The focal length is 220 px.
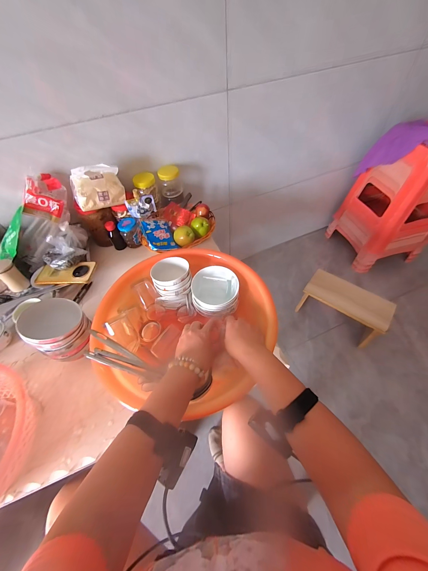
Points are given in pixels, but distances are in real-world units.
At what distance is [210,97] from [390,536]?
953 millimetres

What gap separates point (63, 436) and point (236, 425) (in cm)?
36.6

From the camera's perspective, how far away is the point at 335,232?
1.37 metres

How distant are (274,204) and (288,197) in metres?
0.09

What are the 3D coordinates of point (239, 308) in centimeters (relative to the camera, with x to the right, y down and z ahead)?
(6.3, 5.7, 53.2)

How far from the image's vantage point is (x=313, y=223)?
1399 millimetres

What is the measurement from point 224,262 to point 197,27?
1.985 feet

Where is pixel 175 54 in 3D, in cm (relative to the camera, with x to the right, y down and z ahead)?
(-10.2, -61.7, 58.3)

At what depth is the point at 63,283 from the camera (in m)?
0.63

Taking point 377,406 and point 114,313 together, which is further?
point 377,406

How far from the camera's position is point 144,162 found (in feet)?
2.42

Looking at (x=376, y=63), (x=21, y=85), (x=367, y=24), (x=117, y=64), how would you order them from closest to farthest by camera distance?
(x=21, y=85), (x=117, y=64), (x=367, y=24), (x=376, y=63)

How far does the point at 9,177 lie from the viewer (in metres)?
0.64

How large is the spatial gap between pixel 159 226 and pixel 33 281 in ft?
1.31

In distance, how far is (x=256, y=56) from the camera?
2.105 ft

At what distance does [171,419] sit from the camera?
309 millimetres

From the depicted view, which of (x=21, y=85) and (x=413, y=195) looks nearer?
(x=21, y=85)

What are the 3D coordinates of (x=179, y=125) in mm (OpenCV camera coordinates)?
(-111, -514, 701)

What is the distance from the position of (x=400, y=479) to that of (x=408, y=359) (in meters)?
0.45

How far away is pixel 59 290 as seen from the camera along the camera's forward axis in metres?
0.69

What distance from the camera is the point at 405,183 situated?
35.89 inches

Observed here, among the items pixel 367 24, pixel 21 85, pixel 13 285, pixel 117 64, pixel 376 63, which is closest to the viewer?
pixel 21 85

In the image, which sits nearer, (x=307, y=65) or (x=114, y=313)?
(x=114, y=313)
